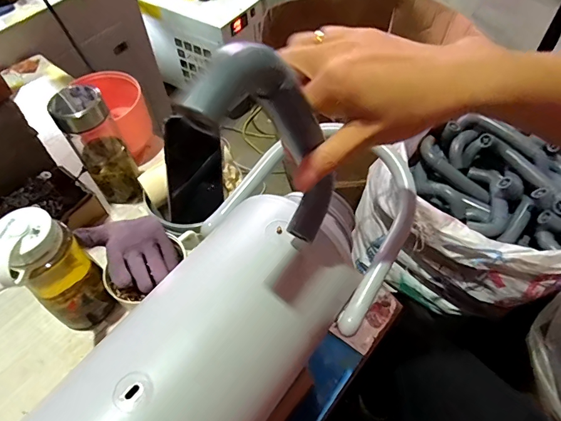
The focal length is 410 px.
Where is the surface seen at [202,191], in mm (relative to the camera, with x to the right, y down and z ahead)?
(-160, -39, 831)

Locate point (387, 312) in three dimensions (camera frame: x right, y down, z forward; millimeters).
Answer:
(149, 141, 564)

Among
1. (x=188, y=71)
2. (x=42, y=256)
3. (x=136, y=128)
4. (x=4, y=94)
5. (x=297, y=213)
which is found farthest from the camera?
(x=188, y=71)

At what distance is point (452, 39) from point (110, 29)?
1052 mm

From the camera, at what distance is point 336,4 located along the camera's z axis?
1301 millimetres

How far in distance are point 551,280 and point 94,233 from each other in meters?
0.696

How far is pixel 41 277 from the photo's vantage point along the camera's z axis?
0.468 meters

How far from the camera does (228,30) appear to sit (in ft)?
5.090

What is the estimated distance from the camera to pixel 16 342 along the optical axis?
55.4cm

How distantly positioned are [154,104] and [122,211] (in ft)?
2.625

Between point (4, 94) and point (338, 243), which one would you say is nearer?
point (338, 243)

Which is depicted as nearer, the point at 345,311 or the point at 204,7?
the point at 345,311

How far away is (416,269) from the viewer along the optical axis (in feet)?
2.650

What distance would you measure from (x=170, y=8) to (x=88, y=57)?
1.810ft

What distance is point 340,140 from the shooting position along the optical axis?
10.97 inches

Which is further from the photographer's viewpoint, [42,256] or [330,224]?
[42,256]

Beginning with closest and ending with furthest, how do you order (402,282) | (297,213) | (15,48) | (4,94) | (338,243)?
(297,213) < (338,243) < (4,94) < (402,282) < (15,48)

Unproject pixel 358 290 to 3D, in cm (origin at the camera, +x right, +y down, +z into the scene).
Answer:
(7.8, 8.0, 40.4)

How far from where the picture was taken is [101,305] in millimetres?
571

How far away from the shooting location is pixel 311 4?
1.271 metres

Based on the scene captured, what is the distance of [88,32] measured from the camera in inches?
45.44

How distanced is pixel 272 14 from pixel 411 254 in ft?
2.993

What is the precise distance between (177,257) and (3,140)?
1.036ft
